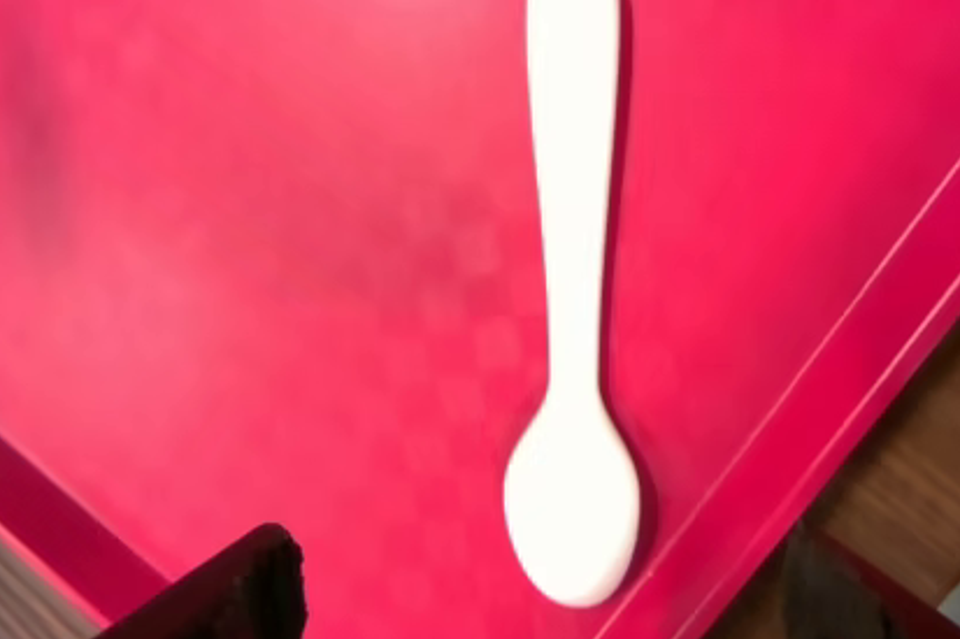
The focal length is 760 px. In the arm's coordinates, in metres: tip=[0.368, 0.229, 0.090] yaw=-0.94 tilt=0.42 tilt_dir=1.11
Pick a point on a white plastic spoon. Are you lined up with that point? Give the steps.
White plastic spoon: pixel (575, 312)
Going straight down, the gripper lands at: (618, 403)
Gap right in the image ≈ -0.009 m
Gap up in the image ≈ 0.023 m
Image right, in the arm's axes = (cos(yaw), sin(yaw)) = (cos(-0.94), sin(-0.94)) = (0.590, -0.808)
Image up, in the arm's axes = (-sin(yaw), cos(yaw)) = (0.808, 0.590)
Move = gap right * image right + gap up * image up = -0.009 * (0.590, -0.808) + 0.023 * (0.808, 0.590) = (0.013, 0.021) m
New position = tip + move = (0.368, 0.229) + (0.013, 0.021) = (0.381, 0.250) m
Length of the move = sqrt(0.013^2 + 0.021^2) = 0.025 m
Lined up (within 0.02 m)? 0.025 >= 0.02, so no
